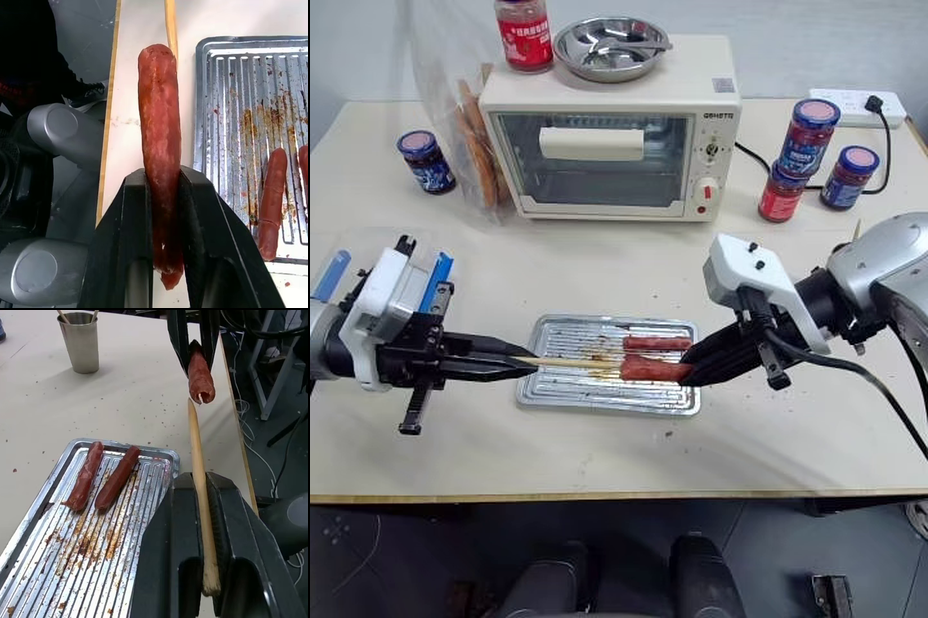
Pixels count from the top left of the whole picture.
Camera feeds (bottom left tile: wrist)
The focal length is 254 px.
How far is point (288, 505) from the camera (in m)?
0.43
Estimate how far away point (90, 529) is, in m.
0.24
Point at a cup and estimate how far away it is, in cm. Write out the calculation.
Location: (81, 343)
Edges: (65, 342), (97, 341)
Apparent size = sqrt((97 - 65)^2 + (342 - 341)^2) = 32 px
True size ≈ 5.3 cm
Distance = focal length * true size / apparent size = 254 * 5.3 / 32 = 42.1 cm
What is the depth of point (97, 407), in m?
0.40
